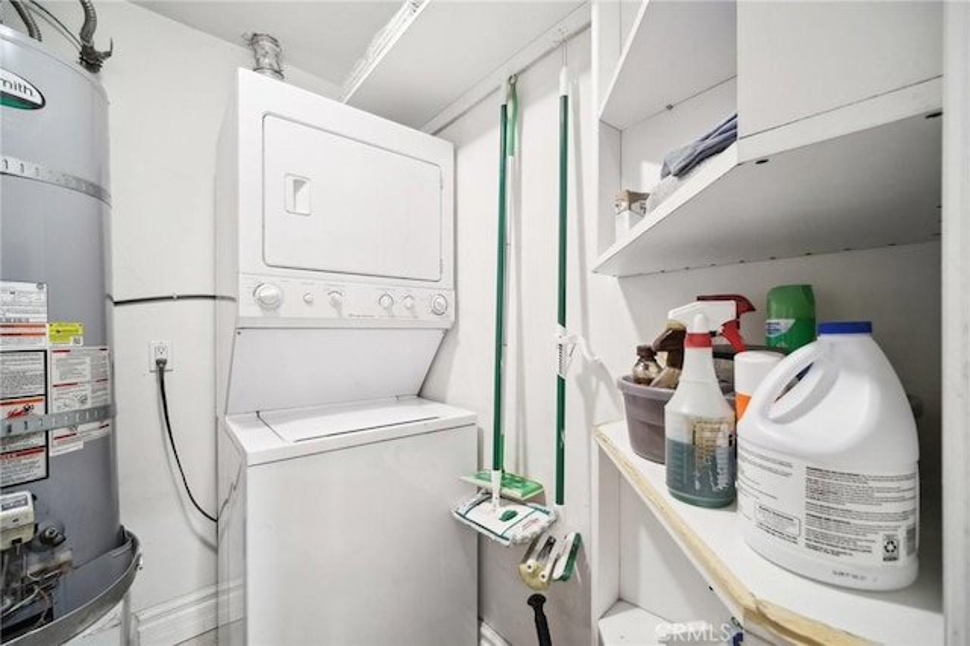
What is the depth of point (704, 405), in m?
0.612
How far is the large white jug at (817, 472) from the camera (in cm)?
40.7
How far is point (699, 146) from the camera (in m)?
0.644
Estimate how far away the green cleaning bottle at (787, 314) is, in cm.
72.2
